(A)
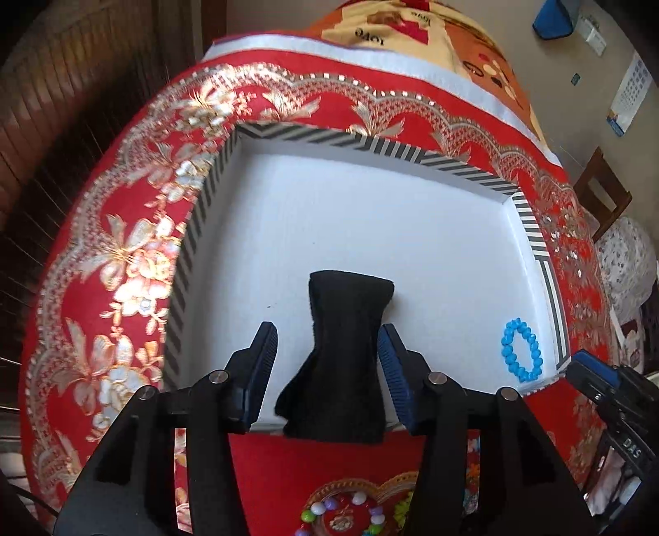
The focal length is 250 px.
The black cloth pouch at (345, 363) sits 116 mm from the camera.
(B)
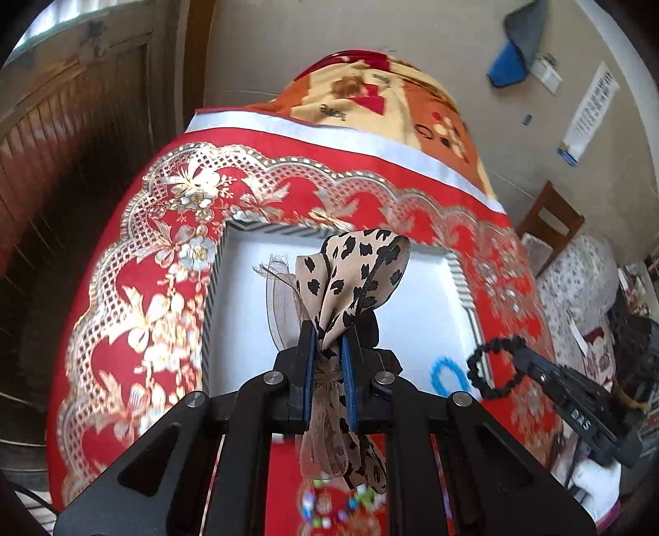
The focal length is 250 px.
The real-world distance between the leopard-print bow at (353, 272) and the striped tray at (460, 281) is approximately 299 mm.
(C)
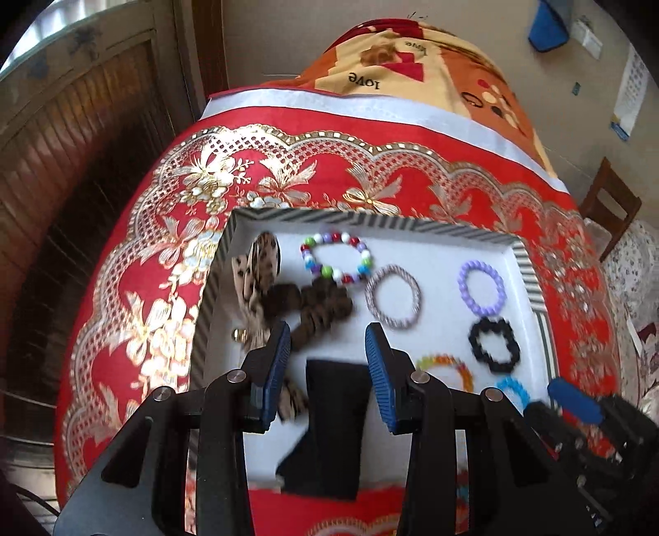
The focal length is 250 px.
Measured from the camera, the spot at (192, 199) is 274 mm away.
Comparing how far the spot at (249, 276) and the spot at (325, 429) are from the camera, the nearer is the spot at (325, 429).
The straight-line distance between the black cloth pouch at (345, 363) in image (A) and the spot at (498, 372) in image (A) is 156 mm.
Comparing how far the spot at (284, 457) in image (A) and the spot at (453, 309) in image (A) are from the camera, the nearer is the spot at (284, 457) in image (A).
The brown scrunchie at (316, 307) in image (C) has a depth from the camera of 196 mm.
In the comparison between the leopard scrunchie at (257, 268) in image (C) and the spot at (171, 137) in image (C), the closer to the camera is the leopard scrunchie at (257, 268) in image (C).
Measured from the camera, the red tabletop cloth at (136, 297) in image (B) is 226 mm away.
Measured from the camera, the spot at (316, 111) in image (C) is 311 mm away.
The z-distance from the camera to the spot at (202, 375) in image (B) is 181 mm.
